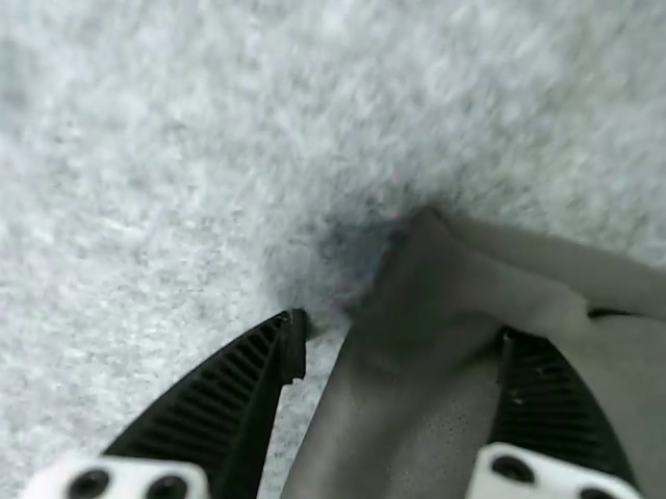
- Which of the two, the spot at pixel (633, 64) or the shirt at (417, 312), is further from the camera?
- The shirt at (417, 312)
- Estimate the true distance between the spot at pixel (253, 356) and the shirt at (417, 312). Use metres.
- 0.040 m
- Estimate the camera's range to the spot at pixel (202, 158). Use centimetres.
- 9.9 cm
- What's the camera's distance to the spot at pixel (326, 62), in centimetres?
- 8.8 cm
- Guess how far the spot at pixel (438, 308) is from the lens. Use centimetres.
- 11.2 cm
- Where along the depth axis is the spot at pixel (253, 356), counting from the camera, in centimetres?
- 10.7 cm
